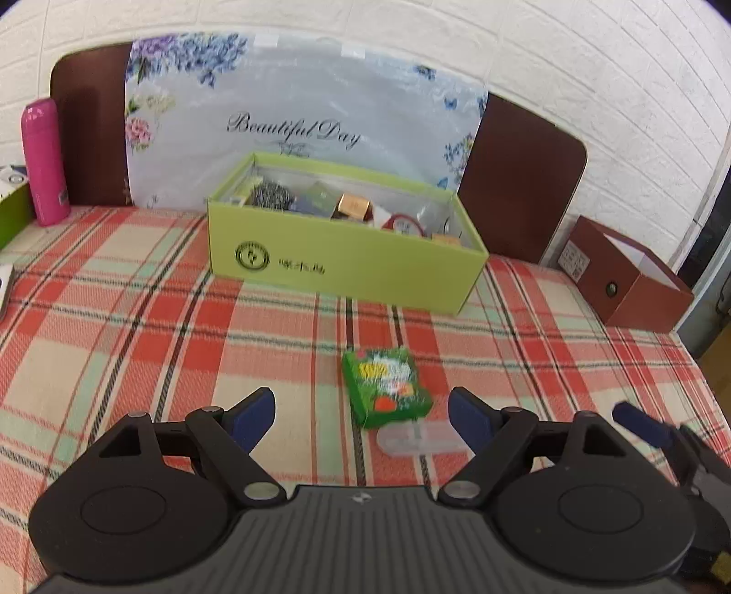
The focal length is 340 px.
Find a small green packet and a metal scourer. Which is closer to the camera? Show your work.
Small green packet: at (385, 386), depth ≈ 26.2 cm
Metal scourer: at (270, 194), depth ≈ 31.5 cm
Depths: 26.2 < 31.5
Closer to the camera: small green packet
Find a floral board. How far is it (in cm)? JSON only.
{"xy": [301, 128], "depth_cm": 38.2}
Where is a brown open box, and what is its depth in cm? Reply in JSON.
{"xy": [635, 283], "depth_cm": 38.5}
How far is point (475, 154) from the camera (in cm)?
42.1
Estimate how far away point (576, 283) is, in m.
0.512
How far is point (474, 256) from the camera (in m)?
0.318
